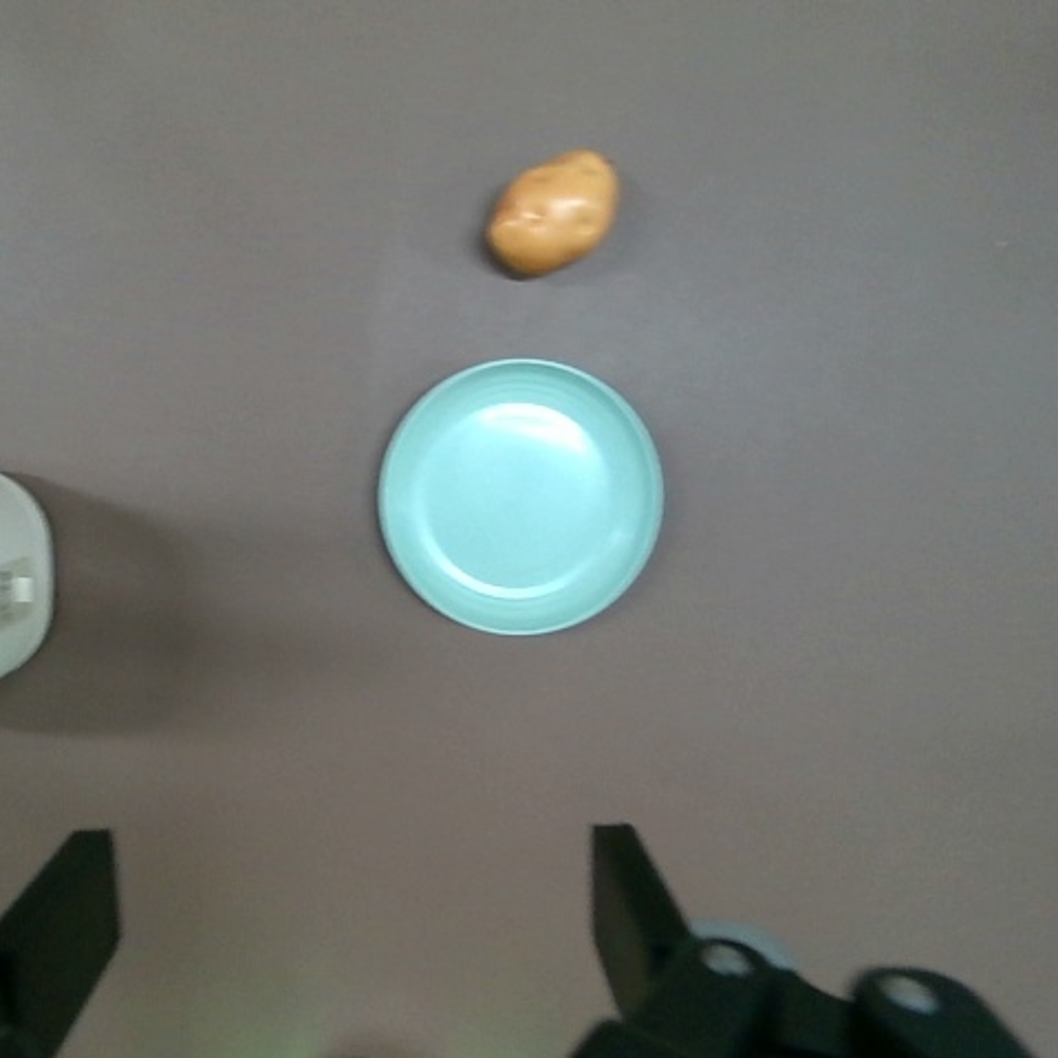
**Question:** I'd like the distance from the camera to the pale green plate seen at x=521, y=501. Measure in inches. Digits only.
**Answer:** 24.5

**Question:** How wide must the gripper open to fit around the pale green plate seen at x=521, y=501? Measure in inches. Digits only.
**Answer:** 8.0

